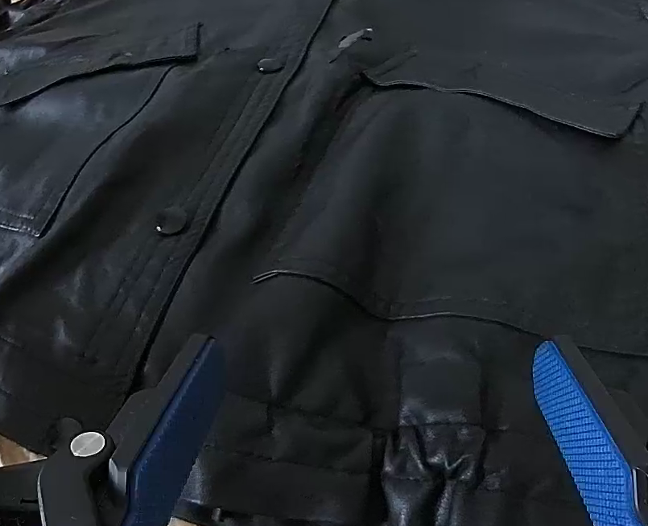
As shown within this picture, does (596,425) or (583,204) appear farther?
(583,204)

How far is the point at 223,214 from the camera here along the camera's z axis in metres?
0.212

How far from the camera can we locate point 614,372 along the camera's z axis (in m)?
0.150

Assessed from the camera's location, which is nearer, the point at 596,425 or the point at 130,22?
the point at 596,425

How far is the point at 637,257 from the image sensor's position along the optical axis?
172 millimetres

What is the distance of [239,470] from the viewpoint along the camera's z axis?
0.140 metres

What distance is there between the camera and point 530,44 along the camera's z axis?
0.888 ft

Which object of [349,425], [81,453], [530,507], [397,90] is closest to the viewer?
[81,453]

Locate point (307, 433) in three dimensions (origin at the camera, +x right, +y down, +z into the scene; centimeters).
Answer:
(-0.6, 5.4, 15.1)

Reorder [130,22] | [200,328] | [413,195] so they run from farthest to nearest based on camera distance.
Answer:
1. [130,22]
2. [413,195]
3. [200,328]

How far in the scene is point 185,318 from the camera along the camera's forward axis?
180 millimetres

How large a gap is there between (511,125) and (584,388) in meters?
0.169

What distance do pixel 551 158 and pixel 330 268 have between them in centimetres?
11.6

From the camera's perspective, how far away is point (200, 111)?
0.812 feet

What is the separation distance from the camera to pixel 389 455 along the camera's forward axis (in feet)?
0.499

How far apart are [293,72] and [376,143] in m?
0.085

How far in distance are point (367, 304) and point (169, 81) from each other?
185mm

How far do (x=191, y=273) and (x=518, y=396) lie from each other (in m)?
0.129

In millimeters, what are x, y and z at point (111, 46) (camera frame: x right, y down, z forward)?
(-161, -154, 317)

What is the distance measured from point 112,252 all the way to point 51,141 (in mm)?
112

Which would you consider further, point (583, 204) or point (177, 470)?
point (583, 204)

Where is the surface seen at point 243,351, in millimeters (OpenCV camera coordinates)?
(-27, 30, 162)

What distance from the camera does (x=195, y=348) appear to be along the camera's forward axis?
105mm
